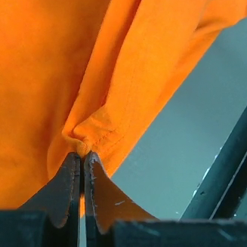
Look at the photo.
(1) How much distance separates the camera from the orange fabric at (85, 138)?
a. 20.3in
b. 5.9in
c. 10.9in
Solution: b
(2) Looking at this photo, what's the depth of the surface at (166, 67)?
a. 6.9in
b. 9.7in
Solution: a
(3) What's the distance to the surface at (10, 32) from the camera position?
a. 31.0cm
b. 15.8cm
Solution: b
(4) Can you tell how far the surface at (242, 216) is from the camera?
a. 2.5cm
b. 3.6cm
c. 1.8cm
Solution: b
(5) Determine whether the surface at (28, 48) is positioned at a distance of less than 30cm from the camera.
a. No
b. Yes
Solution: b
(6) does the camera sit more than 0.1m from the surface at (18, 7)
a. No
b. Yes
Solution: b
